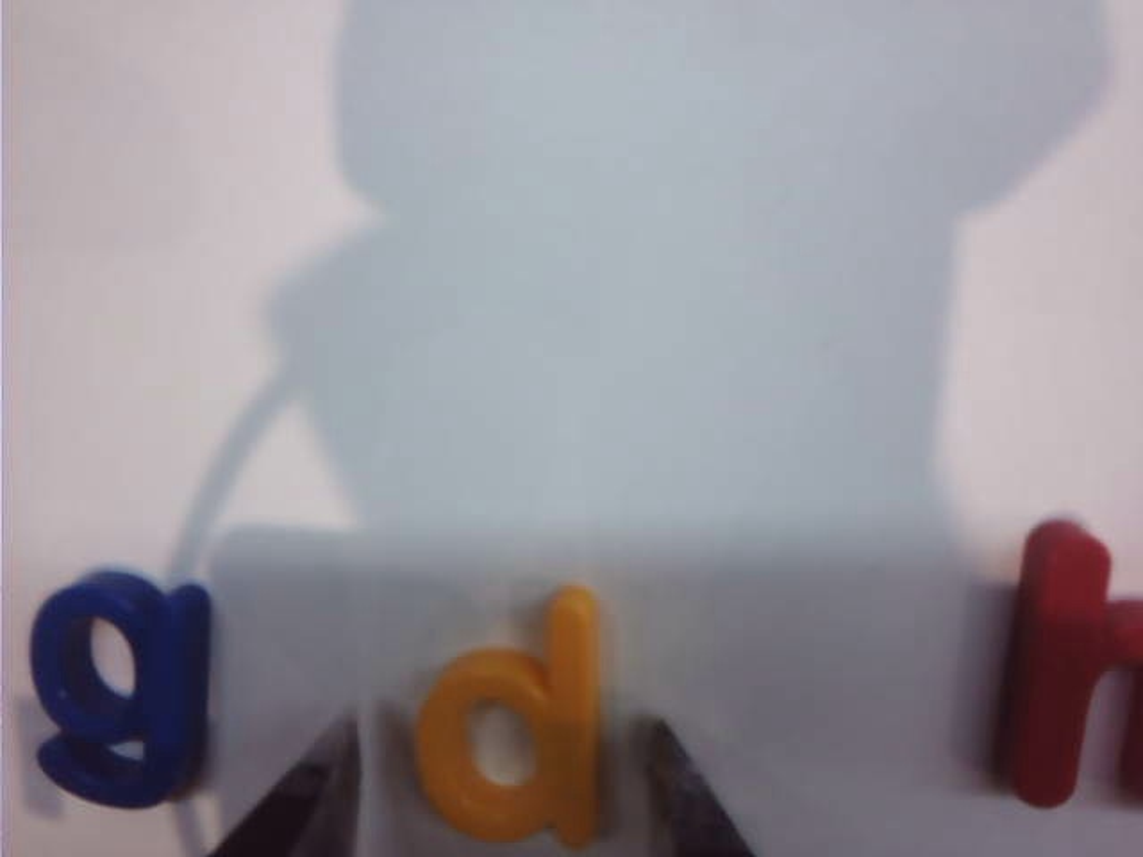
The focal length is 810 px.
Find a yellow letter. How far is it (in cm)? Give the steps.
Pixel: (558, 697)
Opposite edges: (420, 716), (597, 716)
Span in the image = 597 - 420 = 177 px
Real span ≈ 2.1 cm
Distance = focal length * real span / span in the image = 810 * 2.1 / 177 = 9.6 cm
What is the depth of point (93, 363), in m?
0.096
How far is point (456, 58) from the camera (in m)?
0.084
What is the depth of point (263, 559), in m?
0.098
